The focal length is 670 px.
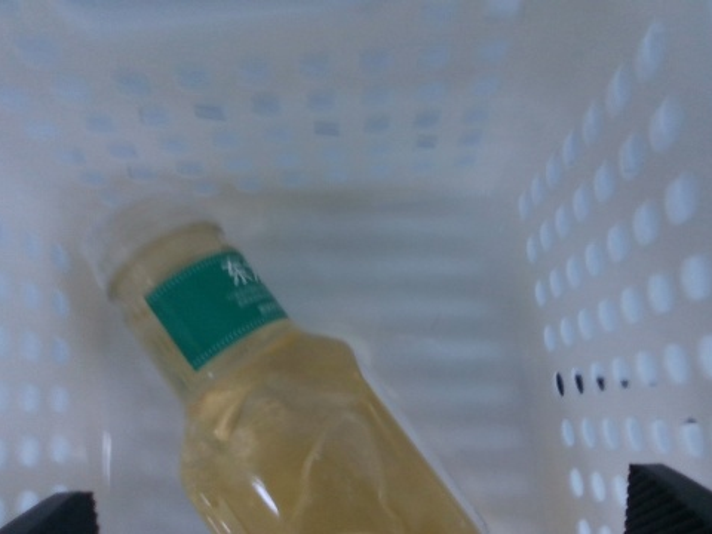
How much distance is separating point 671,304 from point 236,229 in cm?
14.9

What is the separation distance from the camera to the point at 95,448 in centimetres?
23.7

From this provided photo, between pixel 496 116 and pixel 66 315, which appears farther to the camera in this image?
pixel 66 315

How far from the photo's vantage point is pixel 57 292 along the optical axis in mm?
231

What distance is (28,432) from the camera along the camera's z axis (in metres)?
0.211

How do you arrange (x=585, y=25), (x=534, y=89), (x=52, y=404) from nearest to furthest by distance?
(x=585, y=25) < (x=534, y=89) < (x=52, y=404)

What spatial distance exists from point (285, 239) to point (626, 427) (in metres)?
0.129

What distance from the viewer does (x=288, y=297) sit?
0.789 feet

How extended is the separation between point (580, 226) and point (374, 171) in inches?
2.92

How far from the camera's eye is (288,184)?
0.241m

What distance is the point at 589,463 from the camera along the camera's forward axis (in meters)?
0.204

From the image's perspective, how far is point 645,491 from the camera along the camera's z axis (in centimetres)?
10.3

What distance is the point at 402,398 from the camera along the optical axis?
23.2 cm

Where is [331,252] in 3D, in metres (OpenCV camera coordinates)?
(-0.009, -0.005, 0.242)

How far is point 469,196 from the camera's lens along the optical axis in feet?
0.797

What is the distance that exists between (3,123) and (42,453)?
9.9 centimetres

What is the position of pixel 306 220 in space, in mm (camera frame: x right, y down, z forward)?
(-18, -17, 244)

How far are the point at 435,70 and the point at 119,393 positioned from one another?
0.153m

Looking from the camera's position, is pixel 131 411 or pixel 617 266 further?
pixel 131 411

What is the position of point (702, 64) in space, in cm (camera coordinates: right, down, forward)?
(8.3, -4.9, 15.8)

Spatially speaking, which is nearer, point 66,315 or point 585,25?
point 585,25

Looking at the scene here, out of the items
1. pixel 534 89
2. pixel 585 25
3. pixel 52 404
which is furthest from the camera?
pixel 52 404

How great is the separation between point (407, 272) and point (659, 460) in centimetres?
10.3
